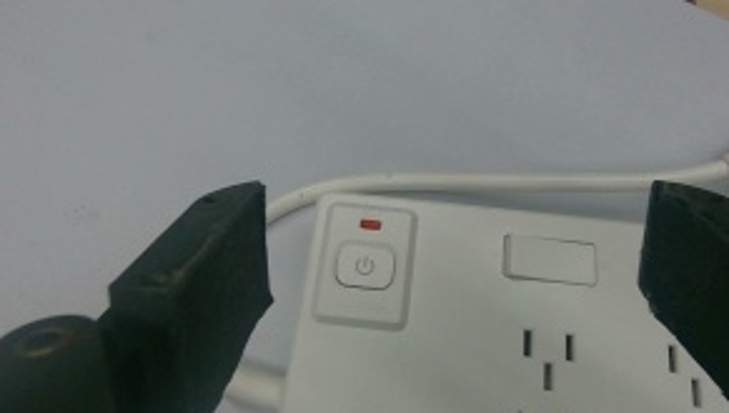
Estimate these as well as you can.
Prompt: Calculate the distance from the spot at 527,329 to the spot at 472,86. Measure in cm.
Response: 10.4 centimetres

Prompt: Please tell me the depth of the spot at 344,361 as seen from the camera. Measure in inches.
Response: 6.5 inches

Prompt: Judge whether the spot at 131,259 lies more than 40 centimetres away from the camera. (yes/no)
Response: no

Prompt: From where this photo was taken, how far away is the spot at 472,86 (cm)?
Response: 22.0 centimetres

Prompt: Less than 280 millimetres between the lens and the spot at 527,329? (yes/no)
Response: yes

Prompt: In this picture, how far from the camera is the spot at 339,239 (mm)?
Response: 175 millimetres

